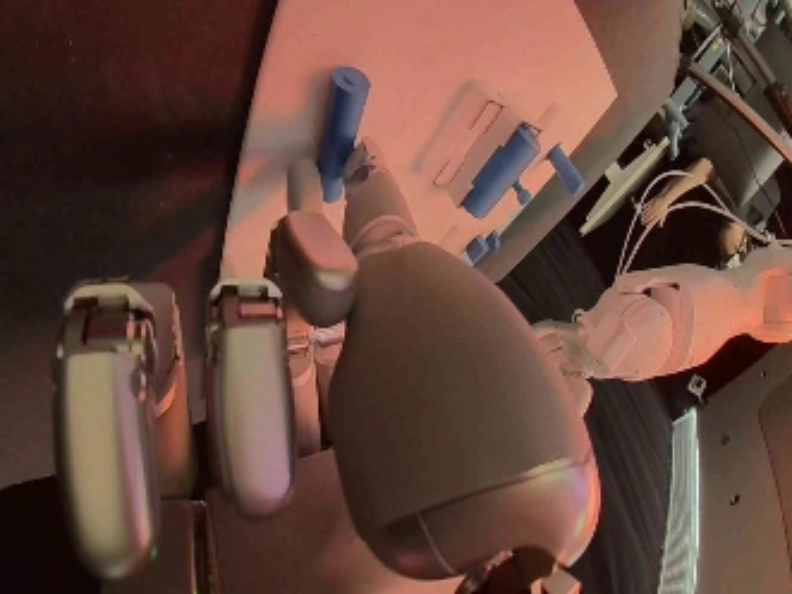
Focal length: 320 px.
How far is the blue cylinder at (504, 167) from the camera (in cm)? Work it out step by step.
Physical span ~ 6.3 cm
Endpoints: (466, 210), (535, 134)
Apparent span = sqrt((535 - 466)**2 + (210 - 134)**2) = 103 px
Distance = focal length * physical span / apparent span = 320 * 6.3 / 103 = 19.6 cm
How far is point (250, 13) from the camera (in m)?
0.09
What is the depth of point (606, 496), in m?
1.15
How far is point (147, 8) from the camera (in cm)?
6.7
